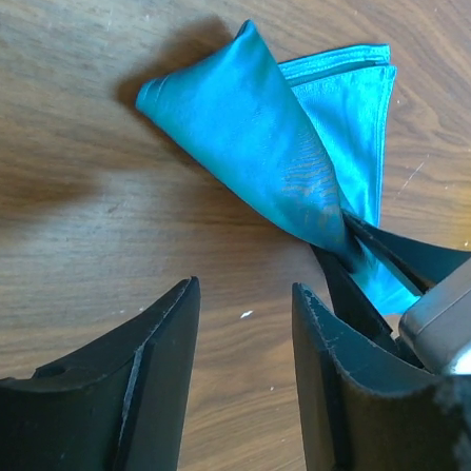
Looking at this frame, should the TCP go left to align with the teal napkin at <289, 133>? No
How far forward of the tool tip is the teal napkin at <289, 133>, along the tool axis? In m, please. 0.081 metres
